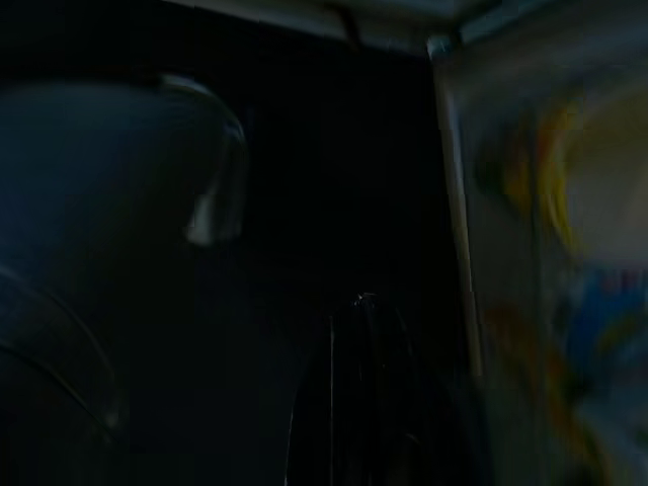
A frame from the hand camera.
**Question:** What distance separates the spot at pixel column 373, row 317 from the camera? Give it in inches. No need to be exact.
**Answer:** Approx. 4in

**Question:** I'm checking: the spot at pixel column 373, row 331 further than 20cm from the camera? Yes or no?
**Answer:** No

